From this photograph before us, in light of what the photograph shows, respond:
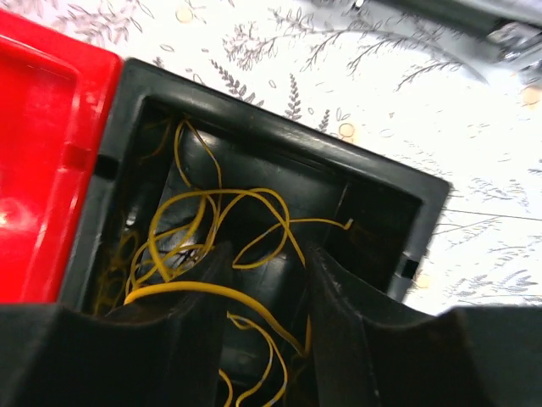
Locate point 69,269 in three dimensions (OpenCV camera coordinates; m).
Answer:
(-0.067, 0.020, 0.109)

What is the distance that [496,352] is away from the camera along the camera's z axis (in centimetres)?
3.1

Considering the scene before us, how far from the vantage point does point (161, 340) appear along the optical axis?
0.06 meters

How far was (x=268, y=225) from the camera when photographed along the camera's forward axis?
192 millimetres

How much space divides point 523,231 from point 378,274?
5.75 inches

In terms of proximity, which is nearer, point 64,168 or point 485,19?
point 64,168

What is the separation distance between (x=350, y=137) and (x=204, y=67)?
0.293 feet

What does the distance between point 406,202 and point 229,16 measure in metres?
0.13

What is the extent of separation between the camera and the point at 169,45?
0.565 ft

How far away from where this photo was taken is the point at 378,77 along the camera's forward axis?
187 mm

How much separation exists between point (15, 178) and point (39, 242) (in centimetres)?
9.4

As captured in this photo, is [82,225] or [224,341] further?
[224,341]

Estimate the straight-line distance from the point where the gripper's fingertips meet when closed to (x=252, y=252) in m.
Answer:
0.05

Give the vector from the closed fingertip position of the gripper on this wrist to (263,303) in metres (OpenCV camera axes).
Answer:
(-0.003, 0.039, 0.052)

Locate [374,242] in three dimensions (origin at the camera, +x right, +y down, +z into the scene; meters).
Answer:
(0.045, 0.015, 0.145)

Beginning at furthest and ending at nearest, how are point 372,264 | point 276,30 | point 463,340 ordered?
1. point 276,30
2. point 372,264
3. point 463,340

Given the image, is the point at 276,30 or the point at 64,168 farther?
the point at 276,30

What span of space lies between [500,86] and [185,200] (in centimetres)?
19.6

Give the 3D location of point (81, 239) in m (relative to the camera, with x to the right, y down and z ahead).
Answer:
(-0.062, 0.011, 0.108)

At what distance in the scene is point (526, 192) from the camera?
0.21m

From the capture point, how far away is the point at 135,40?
0.17 metres

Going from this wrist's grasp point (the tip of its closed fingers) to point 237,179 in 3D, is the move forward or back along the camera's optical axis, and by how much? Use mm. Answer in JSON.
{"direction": "forward", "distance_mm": 37}

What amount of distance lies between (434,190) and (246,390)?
15.8cm

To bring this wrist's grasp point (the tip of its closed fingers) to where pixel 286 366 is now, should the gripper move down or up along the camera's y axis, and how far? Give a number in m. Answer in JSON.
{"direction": "down", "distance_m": 0.074}

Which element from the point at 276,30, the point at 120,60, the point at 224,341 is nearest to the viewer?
the point at 120,60

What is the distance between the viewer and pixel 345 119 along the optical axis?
189mm

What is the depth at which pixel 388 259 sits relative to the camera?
5.14 inches
